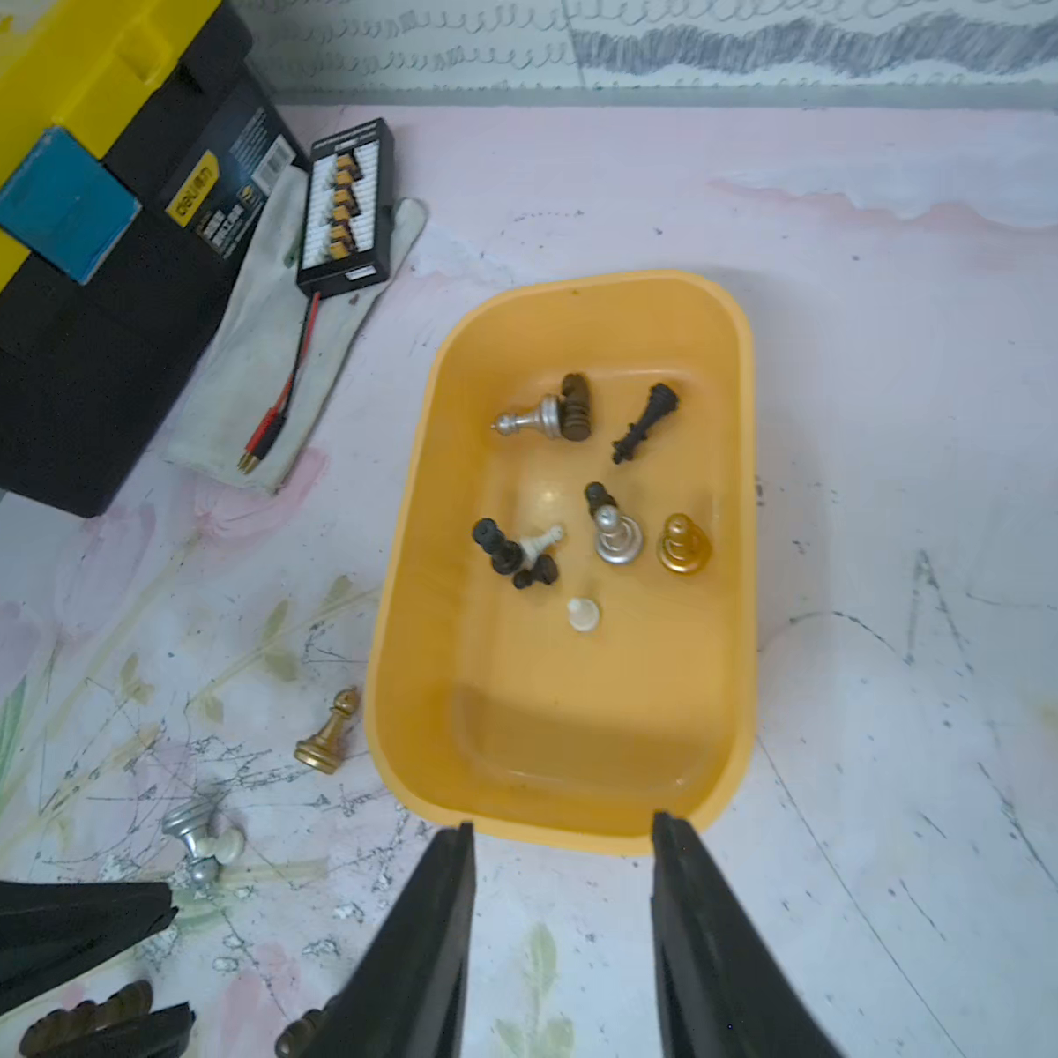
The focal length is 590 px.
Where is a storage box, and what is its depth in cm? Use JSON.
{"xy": [423, 512], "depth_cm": 29.7}
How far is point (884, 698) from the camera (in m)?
0.259
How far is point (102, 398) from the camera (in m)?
0.420
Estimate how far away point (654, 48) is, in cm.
43.3
